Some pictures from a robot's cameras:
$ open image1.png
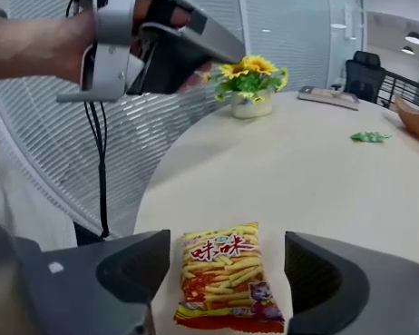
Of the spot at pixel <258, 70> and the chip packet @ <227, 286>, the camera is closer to the chip packet @ <227, 286>.
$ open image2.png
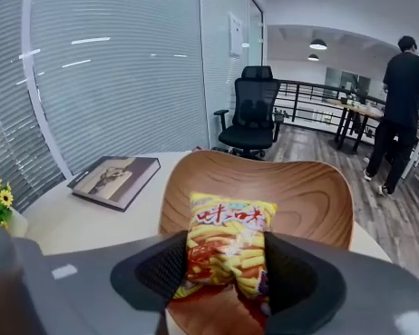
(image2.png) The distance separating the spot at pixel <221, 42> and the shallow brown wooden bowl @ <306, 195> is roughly 152.7 cm.
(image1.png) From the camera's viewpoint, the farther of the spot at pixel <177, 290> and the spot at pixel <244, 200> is the spot at pixel <244, 200>.
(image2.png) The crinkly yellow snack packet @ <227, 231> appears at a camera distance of 8.4 cm.
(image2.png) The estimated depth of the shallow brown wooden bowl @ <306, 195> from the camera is 17.0 cm.
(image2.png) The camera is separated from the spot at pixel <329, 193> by 13.9 cm.
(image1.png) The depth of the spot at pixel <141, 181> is 71.6 cm.
